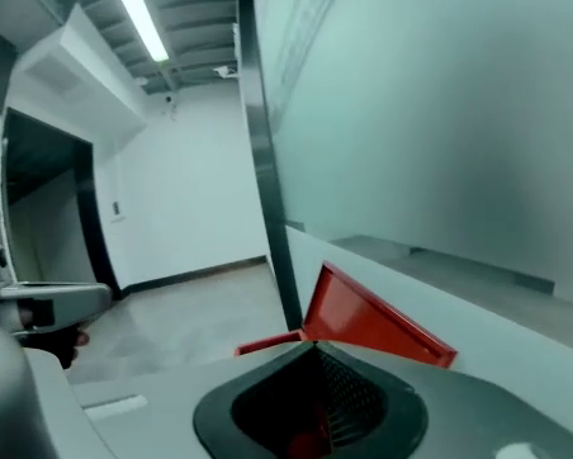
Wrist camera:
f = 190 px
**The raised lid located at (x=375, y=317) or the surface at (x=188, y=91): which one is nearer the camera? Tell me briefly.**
Should be the raised lid located at (x=375, y=317).

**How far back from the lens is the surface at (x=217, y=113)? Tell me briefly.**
I'd say 2.36 metres.

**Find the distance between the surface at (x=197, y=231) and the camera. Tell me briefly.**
2.33 metres from the camera.

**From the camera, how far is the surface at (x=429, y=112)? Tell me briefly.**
Looks like 0.15 metres.

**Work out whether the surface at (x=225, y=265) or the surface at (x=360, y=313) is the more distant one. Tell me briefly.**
Probably the surface at (x=225, y=265).

